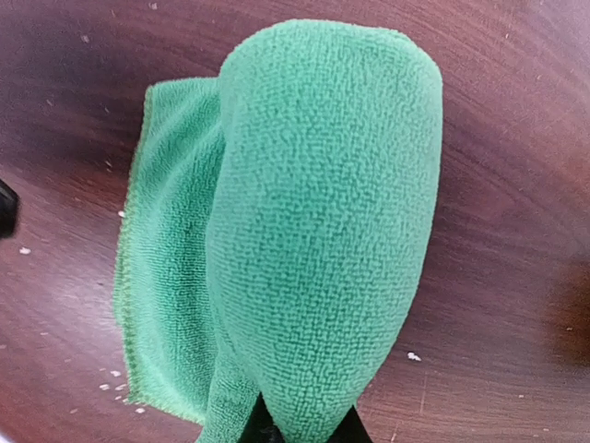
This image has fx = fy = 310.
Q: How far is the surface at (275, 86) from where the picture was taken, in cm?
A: 6.5 centimeters
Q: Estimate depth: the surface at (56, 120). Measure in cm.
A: 13.7 centimeters
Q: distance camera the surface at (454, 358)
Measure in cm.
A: 14.8 centimeters
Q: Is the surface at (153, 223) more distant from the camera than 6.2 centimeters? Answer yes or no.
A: Yes
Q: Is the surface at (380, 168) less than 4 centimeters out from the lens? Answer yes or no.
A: No
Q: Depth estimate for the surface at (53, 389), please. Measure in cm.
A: 12.8 centimeters
